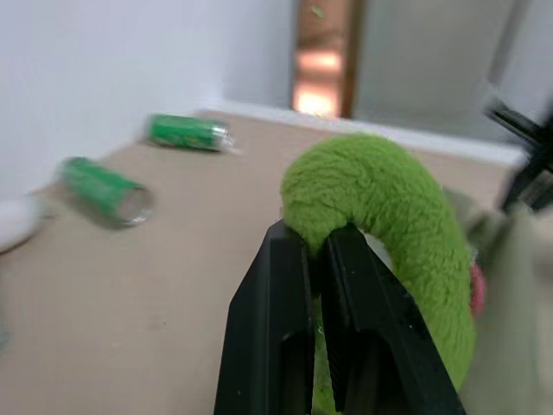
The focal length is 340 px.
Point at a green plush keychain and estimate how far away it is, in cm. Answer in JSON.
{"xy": [358, 179], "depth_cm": 8.4}
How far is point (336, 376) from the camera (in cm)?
6.7
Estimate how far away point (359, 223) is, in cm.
8.6
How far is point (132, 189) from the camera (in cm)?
41.2
